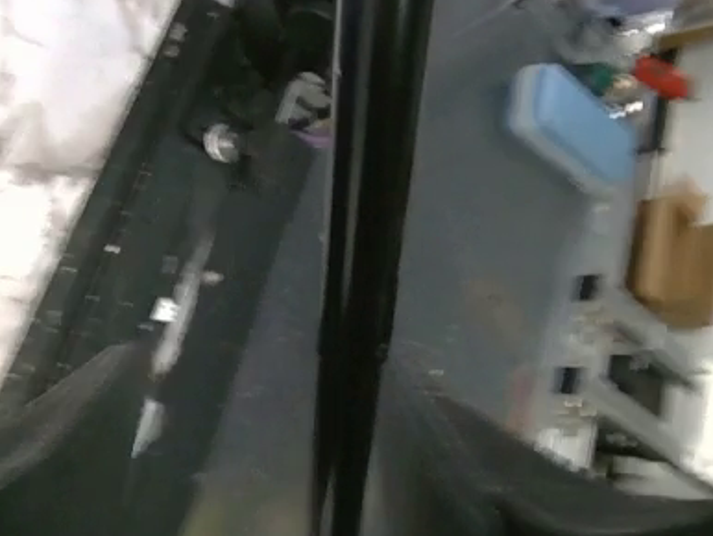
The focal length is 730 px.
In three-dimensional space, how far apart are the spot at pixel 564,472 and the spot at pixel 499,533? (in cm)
2.3 cm
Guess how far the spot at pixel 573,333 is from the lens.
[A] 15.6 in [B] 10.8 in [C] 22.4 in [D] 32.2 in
[D] 32.2 in
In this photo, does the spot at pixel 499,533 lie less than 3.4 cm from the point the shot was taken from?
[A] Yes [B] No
[B] No
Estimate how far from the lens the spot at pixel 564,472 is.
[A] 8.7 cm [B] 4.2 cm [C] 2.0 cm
[A] 8.7 cm
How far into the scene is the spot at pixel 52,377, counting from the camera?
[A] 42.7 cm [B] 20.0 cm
[A] 42.7 cm
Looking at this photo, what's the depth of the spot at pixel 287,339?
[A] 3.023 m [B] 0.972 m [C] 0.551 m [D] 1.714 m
[C] 0.551 m
